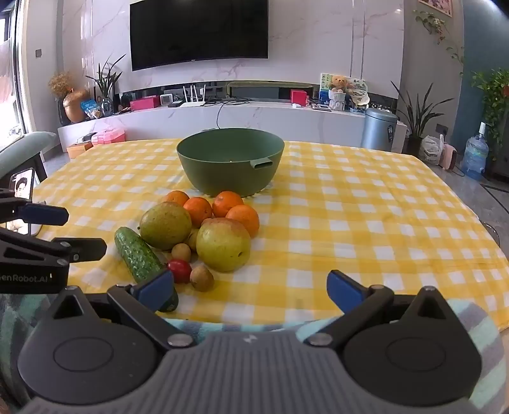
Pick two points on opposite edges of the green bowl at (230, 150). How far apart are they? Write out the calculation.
Real size ≈ 16.1 cm
Edge pixels: (181, 162), (279, 162)
Apparent size = 279 - 181 = 98 px
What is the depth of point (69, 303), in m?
0.065
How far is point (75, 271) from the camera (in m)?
0.251
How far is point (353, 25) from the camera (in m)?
1.358
